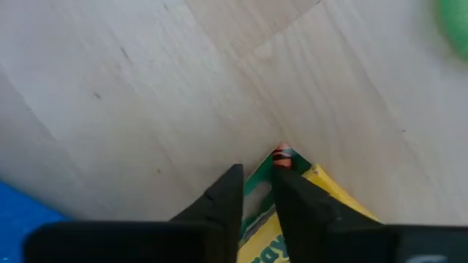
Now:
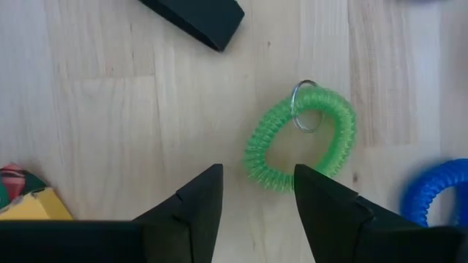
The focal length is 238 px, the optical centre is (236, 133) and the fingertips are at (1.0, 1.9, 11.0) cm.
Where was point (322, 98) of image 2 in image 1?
out of view
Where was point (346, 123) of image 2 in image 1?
out of view
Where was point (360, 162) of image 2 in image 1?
out of view
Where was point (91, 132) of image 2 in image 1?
[286, 96]
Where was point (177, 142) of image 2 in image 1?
[377, 57]
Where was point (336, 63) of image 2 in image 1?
out of view
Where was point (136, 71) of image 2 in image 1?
[300, 9]
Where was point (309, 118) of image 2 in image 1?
out of view
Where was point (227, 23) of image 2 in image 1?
out of view
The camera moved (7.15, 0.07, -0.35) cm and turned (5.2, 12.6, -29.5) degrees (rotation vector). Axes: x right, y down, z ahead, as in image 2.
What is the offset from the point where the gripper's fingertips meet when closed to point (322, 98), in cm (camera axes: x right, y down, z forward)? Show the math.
Same point in image 1: out of view, so can't triangulate
Depth: about 10.8 cm
Right of the camera = (x - centre x) * depth / focal length = (322 - 236) * 10.8 / 238 = 3.9 cm
Down from the camera = (y - centre y) * depth / focal length = (98 - 133) * 10.8 / 238 = -1.6 cm
From the fingertips = (right, down, depth) - fingertips = (3.9, -1.6, 10.8) - (1.0, 1.9, 11.0) = (2.9, -3.5, -0.2) cm
Would closing now pinch that exact spot? no
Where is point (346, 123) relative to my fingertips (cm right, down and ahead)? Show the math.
Same point in image 1: out of view, so can't triangulate
Depth: about 10.8 cm
Right of the camera = (x - centre x) * depth / focal length = (346 - 236) * 10.8 / 238 = 5.0 cm
Down from the camera = (y - centre y) * depth / focal length = (123 - 133) * 10.8 / 238 = -0.5 cm
From the fingertips = (right, down, depth) - fingertips = (5.0, -0.5, 10.8) - (1.0, 1.9, 11.0) = (4.0, -2.4, -0.2) cm
Would closing now pinch that exact spot? no
